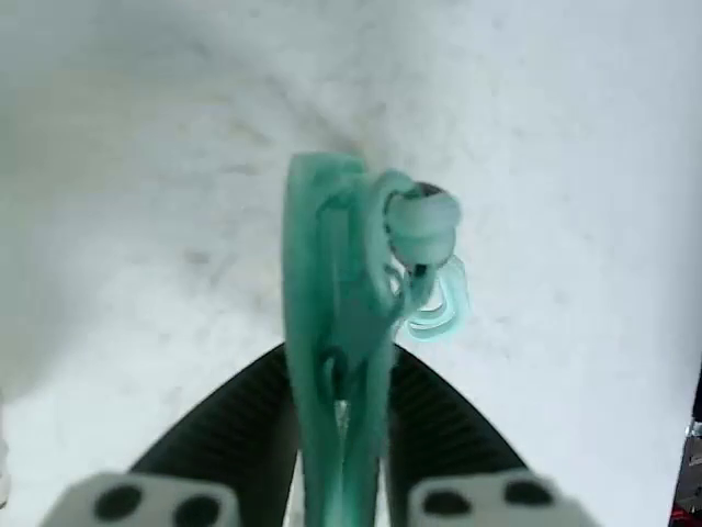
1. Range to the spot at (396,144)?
27.6 centimeters
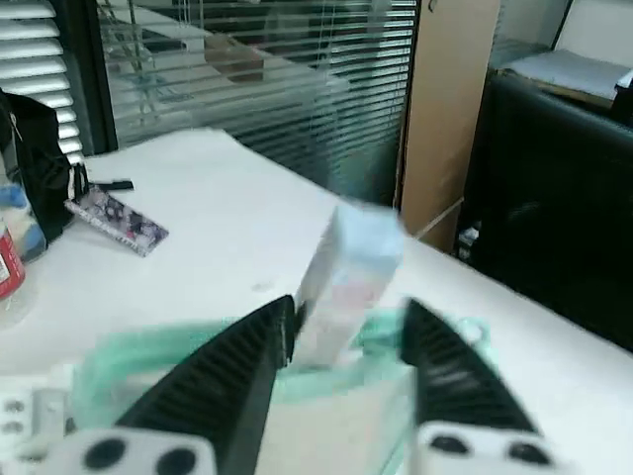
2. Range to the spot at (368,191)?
143.6 centimeters
